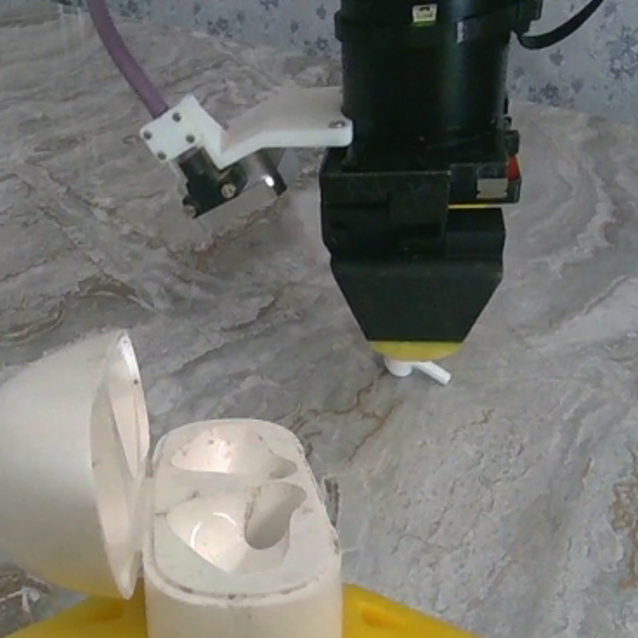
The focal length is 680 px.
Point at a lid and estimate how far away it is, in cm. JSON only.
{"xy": [59, 446], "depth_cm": 6.3}
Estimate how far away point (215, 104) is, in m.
0.55
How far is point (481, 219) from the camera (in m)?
0.24
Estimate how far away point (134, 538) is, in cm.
7.1
